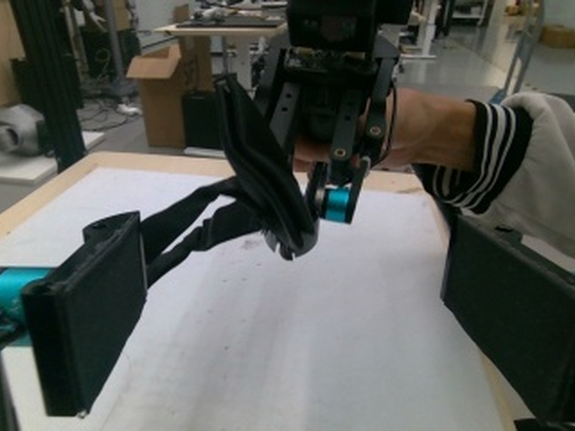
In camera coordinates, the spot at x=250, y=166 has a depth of 5 in.
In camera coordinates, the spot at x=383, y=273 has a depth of 16 in.
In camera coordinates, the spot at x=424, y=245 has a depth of 18 in.
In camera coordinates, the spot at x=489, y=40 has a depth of 181 in.
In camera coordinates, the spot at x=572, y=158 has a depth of 12 in.
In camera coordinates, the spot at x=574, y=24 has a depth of 172 in.
